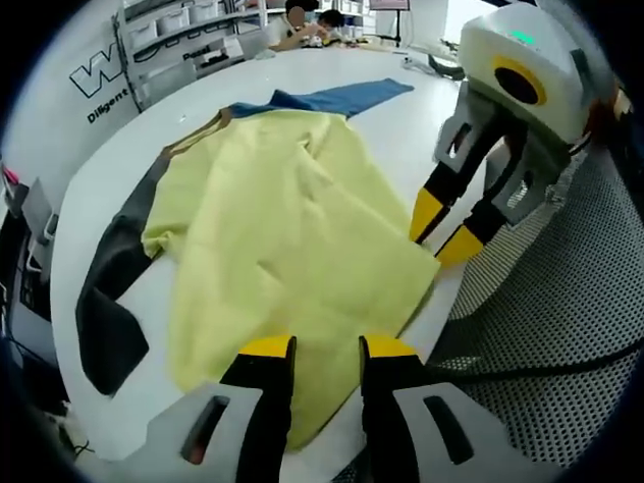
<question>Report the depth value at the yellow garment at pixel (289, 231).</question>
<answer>The yellow garment at pixel (289, 231) lies at roughly 0.162 metres from the camera.</answer>
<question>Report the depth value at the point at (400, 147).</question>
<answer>The point at (400, 147) lies at roughly 0.239 metres from the camera.</answer>
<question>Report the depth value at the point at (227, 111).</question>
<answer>The point at (227, 111) lies at roughly 0.304 metres from the camera.</answer>
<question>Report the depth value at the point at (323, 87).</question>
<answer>The point at (323, 87) lies at roughly 0.382 metres from the camera.</answer>
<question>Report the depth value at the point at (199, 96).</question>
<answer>The point at (199, 96) lies at roughly 0.476 metres from the camera.</answer>
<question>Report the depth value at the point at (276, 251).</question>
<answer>The point at (276, 251) lies at roughly 0.153 metres from the camera.</answer>
